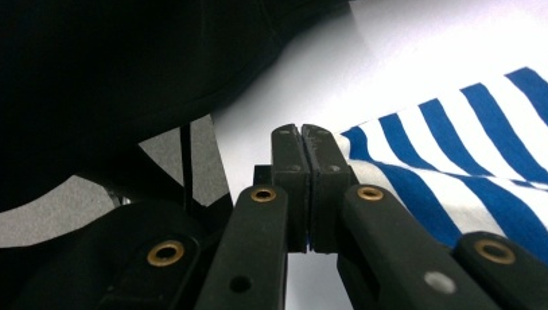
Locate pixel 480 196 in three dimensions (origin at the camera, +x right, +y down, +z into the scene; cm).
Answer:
(7.7, 1.5, 10.7)

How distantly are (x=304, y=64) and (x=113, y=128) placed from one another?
0.137 metres

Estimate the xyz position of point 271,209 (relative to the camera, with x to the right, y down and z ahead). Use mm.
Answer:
(-1, 13, 71)

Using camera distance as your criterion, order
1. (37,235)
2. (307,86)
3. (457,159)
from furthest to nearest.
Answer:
(37,235) > (307,86) > (457,159)

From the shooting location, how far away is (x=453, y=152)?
0.463 ft

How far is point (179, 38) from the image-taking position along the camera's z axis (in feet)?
0.588

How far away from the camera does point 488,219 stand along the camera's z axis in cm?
10.0

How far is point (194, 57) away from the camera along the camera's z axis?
0.616 ft

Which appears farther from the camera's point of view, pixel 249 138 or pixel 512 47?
pixel 249 138

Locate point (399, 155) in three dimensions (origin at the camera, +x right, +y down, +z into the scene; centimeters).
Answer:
(6.5, 0.0, 15.1)

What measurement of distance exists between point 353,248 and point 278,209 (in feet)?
0.073

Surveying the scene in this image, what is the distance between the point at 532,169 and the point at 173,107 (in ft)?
0.652

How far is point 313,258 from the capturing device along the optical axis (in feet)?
0.499

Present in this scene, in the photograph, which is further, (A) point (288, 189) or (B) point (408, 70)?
(B) point (408, 70)

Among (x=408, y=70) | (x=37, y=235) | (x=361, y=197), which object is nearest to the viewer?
(x=361, y=197)

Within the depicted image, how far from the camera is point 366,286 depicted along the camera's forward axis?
67 mm

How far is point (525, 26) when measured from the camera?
0.489ft

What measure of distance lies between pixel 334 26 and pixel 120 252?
0.742ft

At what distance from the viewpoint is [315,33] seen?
8.28 inches

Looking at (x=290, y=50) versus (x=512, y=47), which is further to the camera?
(x=290, y=50)

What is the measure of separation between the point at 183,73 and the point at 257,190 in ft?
0.454

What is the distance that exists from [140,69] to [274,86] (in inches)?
3.42

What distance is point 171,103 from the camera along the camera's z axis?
196 mm
